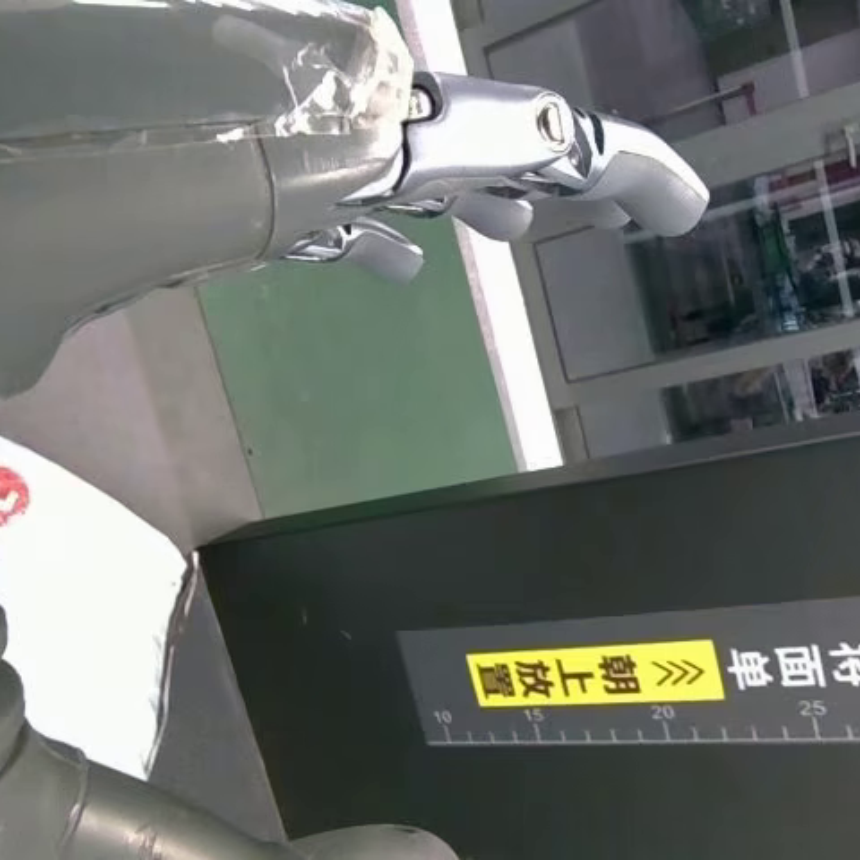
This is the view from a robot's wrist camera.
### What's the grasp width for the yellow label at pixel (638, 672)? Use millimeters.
Approximately 21 mm.

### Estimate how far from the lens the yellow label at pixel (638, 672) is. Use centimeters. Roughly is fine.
Around 27 cm.

